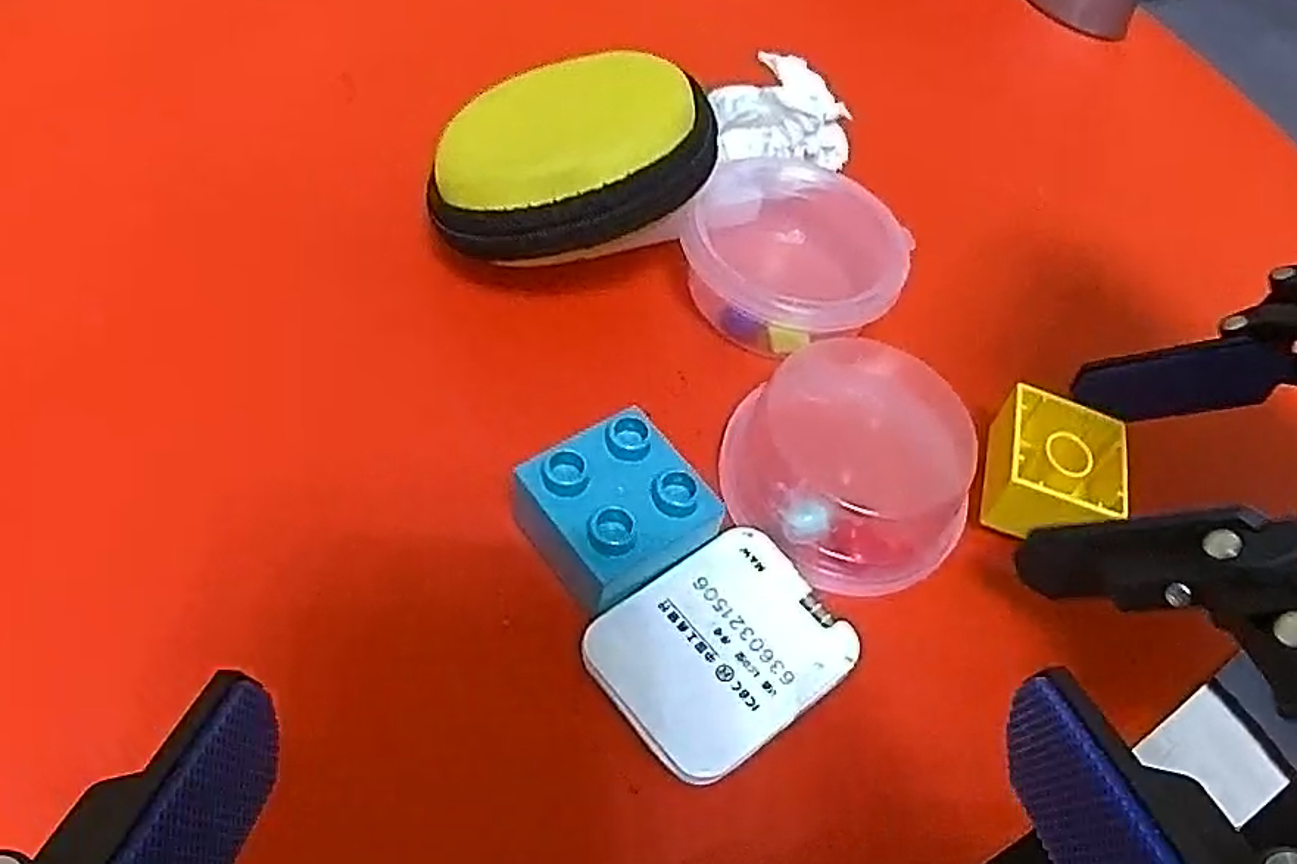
Measuring in pixels up from the bottom edge of the photo, is the yellow toy brick at (1054, 458) at a greater height than the white tissue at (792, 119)? no
Relative to the yellow toy brick at (1054, 458), is steering to the left a move toward or away from it? away from
Scanning the photo bottom row first and moving up, which gets encountered later, the yellow toy brick at (1054, 458) or the white tissue? the white tissue
